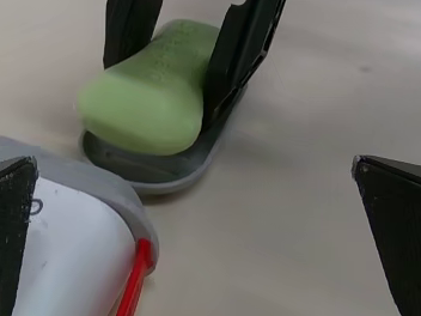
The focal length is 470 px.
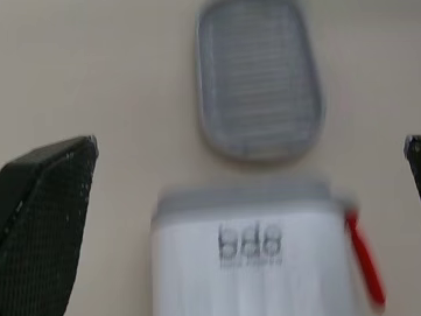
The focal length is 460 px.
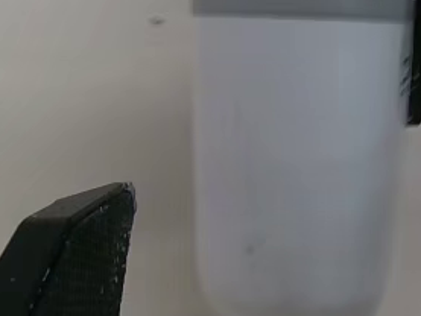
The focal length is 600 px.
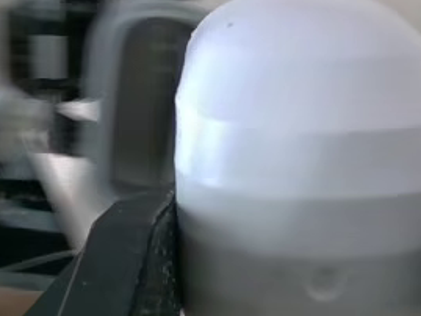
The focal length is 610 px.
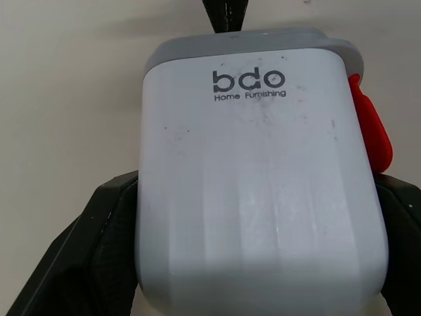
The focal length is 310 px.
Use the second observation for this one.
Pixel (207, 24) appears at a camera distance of 21.4 cm.
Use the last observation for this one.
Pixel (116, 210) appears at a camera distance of 7.2 cm.
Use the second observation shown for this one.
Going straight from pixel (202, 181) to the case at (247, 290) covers 5.8 cm.
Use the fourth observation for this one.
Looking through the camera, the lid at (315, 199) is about 7.9 cm away.
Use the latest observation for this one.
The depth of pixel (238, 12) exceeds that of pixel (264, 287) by 5.0 cm.
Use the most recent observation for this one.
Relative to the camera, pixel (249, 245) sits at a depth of 6.4 cm.
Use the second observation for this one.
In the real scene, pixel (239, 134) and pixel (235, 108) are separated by 1.3 cm, point to point.
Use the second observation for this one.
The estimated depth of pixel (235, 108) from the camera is 19.1 cm.
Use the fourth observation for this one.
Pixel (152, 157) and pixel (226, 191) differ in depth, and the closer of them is pixel (226, 191).
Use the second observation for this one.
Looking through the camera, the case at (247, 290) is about 12.5 cm away.
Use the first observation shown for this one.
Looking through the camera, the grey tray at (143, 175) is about 17.2 cm away.
